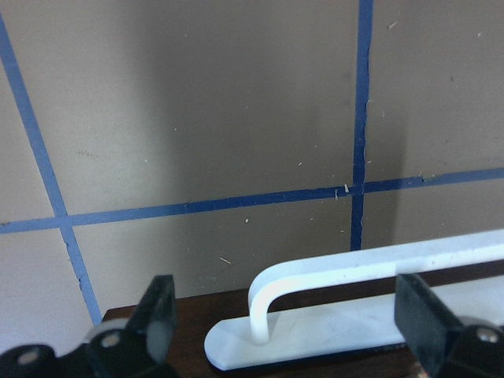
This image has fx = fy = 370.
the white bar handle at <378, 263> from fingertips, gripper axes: 4 centimetres right, then 1 centimetre up, then 0 centimetres back
